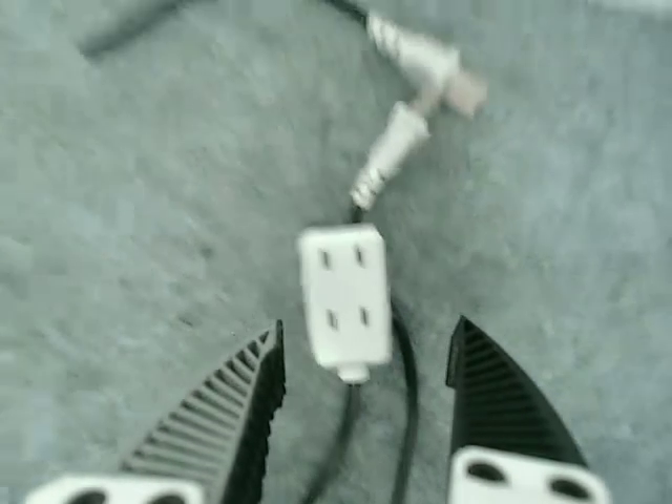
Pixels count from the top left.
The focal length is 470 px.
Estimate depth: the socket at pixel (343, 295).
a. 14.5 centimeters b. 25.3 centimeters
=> a.
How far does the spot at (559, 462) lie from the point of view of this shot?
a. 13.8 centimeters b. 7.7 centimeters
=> b.
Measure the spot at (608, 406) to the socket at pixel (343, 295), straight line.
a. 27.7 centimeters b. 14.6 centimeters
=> b.
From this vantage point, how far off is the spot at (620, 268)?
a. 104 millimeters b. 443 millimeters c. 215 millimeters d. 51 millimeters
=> c.
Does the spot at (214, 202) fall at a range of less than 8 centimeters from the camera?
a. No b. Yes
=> a.
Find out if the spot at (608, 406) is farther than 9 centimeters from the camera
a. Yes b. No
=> a.
